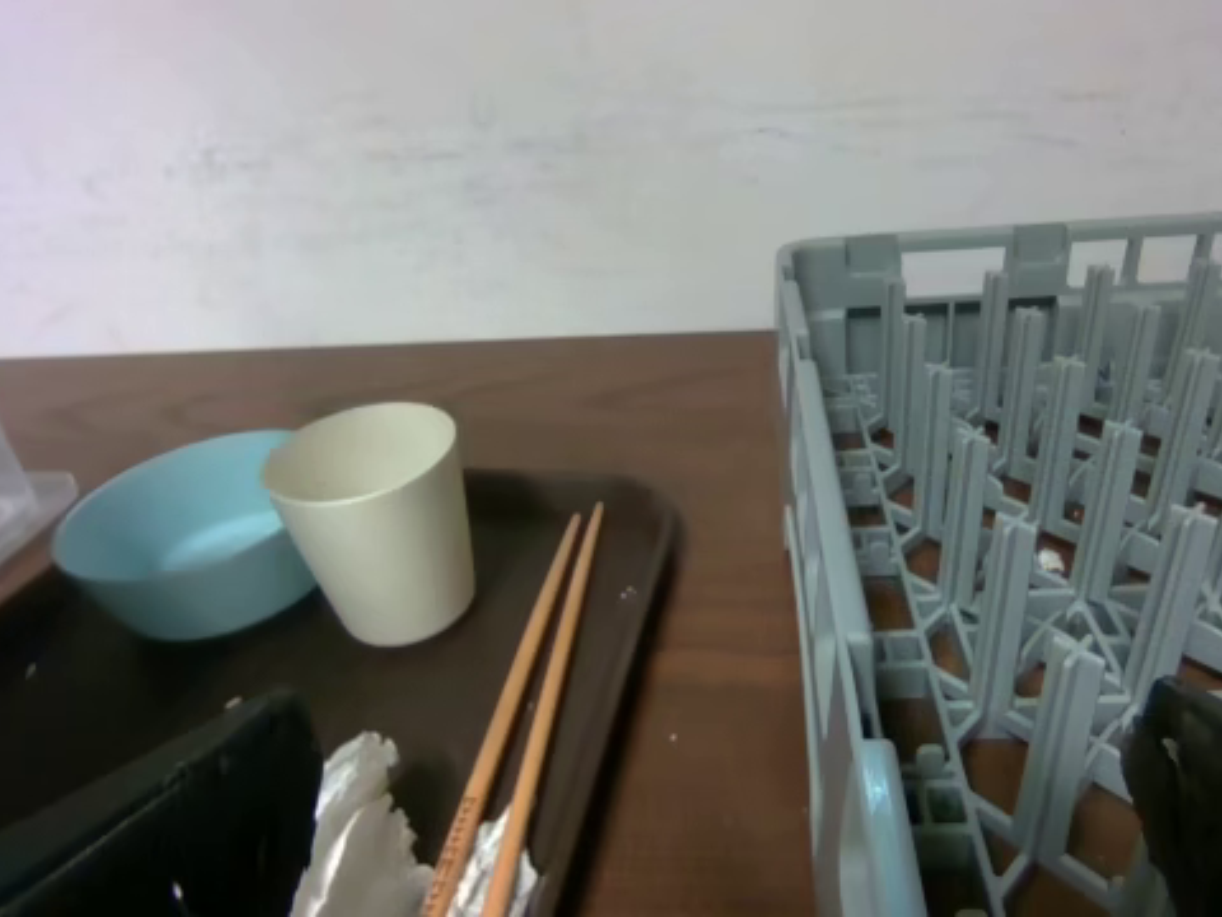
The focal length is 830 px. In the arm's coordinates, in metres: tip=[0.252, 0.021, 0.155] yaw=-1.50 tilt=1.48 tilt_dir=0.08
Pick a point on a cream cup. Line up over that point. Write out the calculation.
Cream cup: at (378, 523)
Where the gripper would land: below the image
Error right in the image ≈ -0.132 m
Error up in the image ≈ 0.186 m
Image right, in the arm's axes = (cos(yaw), sin(yaw)) = (cos(-1.50), sin(-1.50)) = (0.071, -0.997)
Image up, in the arm's axes = (-sin(yaw), cos(yaw)) = (0.997, 0.071)
Move = error right × image right + error up × image up = -0.132 × (0.071, -0.997) + 0.186 × (0.997, 0.071) = (0.176, 0.145) m
Goal = tip + move = (0.252, 0.021) + (0.176, 0.145) = (0.428, 0.166) m
Length of the move = √(0.176² + 0.145²) = 0.228 m
Lined up before moving (within 0.02 m)? 0.228 ≥ 0.02, so no
